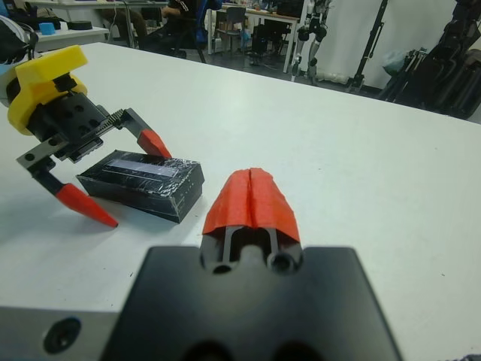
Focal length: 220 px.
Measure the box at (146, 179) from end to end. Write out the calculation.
Actual span ≈ 11.1 cm
Edge pixels: (96, 164), (199, 196)
Span in the image = √((199 - 96)² + (196 - 164)²) = 108 px
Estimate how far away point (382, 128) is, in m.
0.44
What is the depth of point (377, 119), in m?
0.48
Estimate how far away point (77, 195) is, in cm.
18.2
